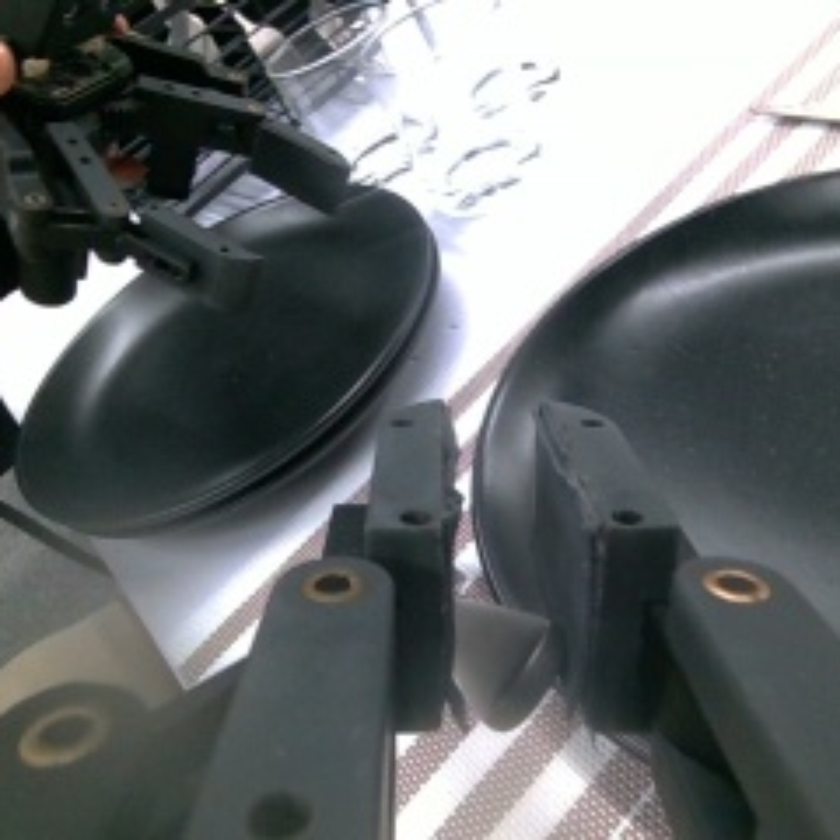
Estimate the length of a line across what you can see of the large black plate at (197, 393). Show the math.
Real span ≈ 20.3 cm
Edges: (27, 496), (428, 234)
Span in pixels = √((428 - 27)² + (496 - 234)²) = 479 px
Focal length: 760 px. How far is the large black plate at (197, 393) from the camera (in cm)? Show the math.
Depth = focal length · real span / span in pixels = 760 · 20.3 / 479 = 32.2 cm
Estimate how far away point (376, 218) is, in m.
0.36
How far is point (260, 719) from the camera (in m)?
0.06
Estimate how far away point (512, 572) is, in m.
0.21
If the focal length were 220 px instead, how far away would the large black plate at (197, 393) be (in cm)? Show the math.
Depth = focal length · real span / span in pixels = 220 · 20.3 / 479 = 9.3 cm
